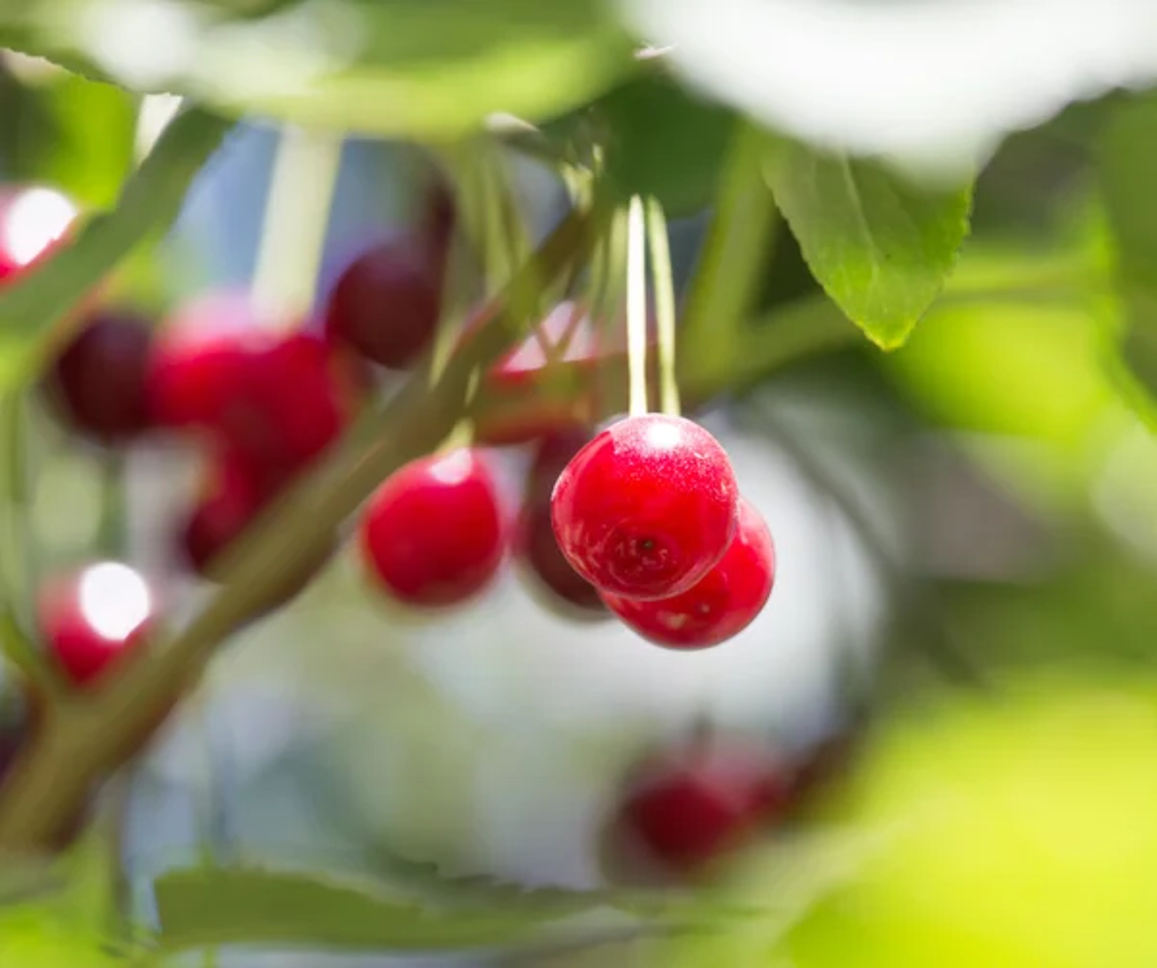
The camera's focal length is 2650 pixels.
### The cherry stem at (637,307) — depth? In inches, please.
10.0 inches

